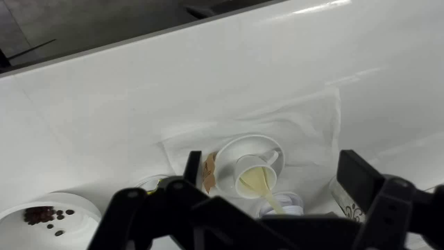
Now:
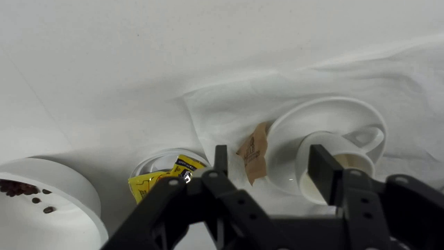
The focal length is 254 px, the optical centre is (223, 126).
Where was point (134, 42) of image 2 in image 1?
[130, 113]
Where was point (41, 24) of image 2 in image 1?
[73, 107]
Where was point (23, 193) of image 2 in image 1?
[41, 221]
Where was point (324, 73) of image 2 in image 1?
[244, 121]
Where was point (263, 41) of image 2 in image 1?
[207, 107]
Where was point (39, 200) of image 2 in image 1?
[52, 226]
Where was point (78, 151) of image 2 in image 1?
[87, 184]
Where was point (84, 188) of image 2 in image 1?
[94, 208]
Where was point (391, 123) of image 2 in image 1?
[287, 146]
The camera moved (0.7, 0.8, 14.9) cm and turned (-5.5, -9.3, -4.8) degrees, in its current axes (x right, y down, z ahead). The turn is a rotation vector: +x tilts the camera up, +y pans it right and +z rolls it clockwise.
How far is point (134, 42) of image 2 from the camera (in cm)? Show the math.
In image 1: (130, 113)
Lens distortion: small
Without the rotation = (130, 113) rotated by (5.5, 9.3, 4.8) degrees = (176, 84)
Parallax in x = 176 - 134 = 42 px
Pixels from centre = 176 - 223 = -47 px
Depth = (focal length * move right - pixels from centre * move ahead) / parallax = (254 * 0.7 - (-47) * 14.9) / 42 = (177.8 - (-700.3)) / 42 = 878.1 / 42 = 20.9 cm
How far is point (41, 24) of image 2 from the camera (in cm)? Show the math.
In image 1: (73, 107)
Lens distortion: small
Without the rotation = (73, 107) rotated by (5.5, 9.3, 4.8) degrees = (125, 74)
Parallax in x = 125 - 41 = 84 px
Pixels from centre = 125 - 223 = -98 px
Depth = (focal length * move right - pixels from centre * move ahead) / parallax = (254 * 0.7 - (-98) * 14.9) / 84 = (177.8 - (-1460.2)) / 84 = 1638 / 84 = 19.5 cm
